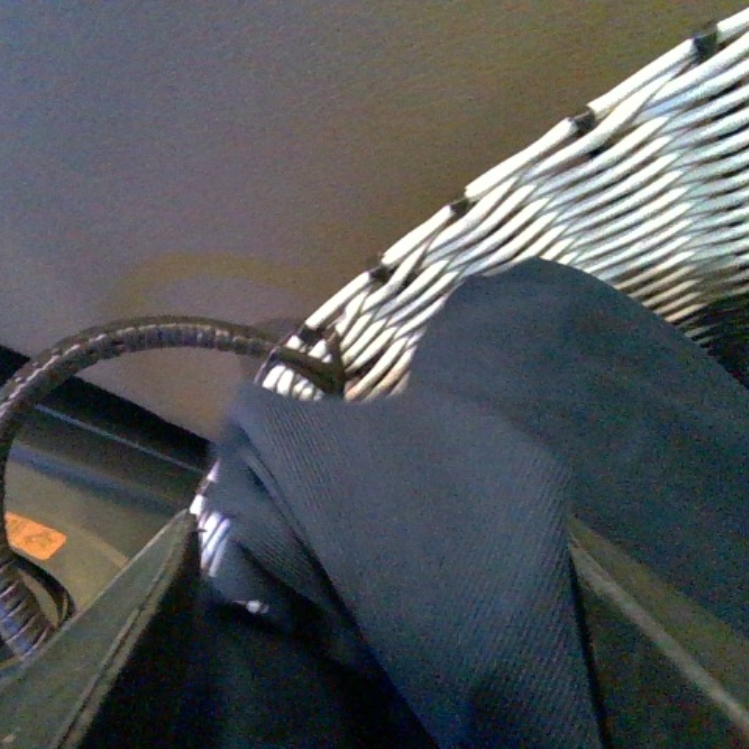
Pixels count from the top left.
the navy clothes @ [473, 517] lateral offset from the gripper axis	Right 1.9 cm
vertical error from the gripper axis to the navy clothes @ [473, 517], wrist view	Up 0.4 cm
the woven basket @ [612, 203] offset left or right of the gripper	Right 9.9 cm
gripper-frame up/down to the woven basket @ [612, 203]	Up 1.6 cm
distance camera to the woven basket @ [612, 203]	21.4 cm
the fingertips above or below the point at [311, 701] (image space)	Above
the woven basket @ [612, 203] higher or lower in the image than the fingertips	Higher
